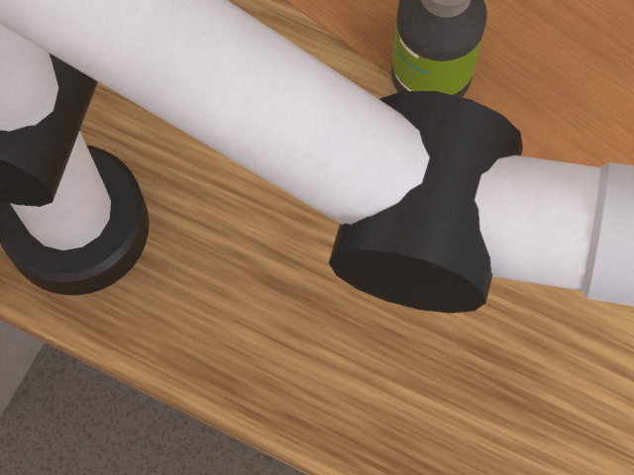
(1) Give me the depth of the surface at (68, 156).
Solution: 59.8 cm
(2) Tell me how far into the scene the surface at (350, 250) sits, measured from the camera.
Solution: 49.1 cm
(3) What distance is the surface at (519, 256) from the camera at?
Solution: 49.3 cm
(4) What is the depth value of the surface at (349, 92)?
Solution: 47.9 cm
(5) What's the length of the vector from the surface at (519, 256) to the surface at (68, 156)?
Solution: 23.7 cm
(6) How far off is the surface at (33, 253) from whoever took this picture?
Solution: 71.5 cm
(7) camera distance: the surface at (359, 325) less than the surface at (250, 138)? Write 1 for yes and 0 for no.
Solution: 0
